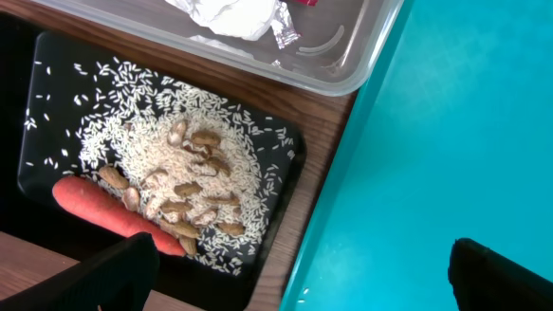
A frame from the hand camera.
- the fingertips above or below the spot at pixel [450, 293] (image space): above
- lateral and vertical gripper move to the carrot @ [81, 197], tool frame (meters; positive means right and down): -0.204, 0.096
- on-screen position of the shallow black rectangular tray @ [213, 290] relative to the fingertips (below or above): below
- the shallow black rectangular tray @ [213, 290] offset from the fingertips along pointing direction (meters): 0.130
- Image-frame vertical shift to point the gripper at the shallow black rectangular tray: down
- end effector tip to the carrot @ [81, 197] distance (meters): 0.274
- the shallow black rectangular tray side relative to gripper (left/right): left
